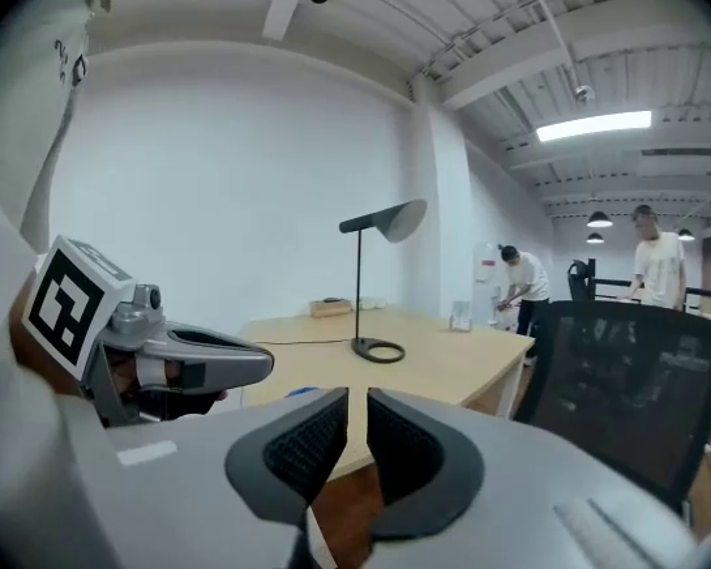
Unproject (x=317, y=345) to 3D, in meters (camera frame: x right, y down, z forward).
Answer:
(-0.145, 0.230, 0.722)

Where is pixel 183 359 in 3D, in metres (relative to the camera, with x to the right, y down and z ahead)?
(-0.098, 0.042, 0.088)

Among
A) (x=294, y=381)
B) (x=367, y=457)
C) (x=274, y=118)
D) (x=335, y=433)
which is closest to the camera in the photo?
(x=335, y=433)

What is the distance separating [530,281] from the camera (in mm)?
1642

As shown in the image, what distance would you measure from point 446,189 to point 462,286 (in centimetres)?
83.5

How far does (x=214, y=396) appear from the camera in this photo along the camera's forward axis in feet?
0.40

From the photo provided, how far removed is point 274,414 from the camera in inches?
2.77

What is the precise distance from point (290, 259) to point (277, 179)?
19.57 inches

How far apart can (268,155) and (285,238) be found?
1.741 ft

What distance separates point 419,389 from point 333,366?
10.24 inches

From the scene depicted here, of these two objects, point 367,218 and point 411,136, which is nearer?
point 367,218

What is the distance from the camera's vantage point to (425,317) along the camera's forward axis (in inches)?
42.47

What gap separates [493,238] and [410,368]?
8.983ft

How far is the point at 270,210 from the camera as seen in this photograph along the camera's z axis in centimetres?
108.4

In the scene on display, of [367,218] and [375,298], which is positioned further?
[375,298]

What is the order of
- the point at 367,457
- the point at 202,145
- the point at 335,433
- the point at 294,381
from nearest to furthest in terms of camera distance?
the point at 335,433
the point at 367,457
the point at 294,381
the point at 202,145

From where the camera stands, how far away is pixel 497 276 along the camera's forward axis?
2.00m

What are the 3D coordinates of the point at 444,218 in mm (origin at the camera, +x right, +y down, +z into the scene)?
(700, -528, 1445)

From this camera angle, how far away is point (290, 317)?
1.14m

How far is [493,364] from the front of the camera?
0.50 metres

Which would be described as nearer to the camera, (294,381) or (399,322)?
(294,381)

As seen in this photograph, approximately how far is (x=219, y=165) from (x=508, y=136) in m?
3.57

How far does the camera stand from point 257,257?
106.9 cm
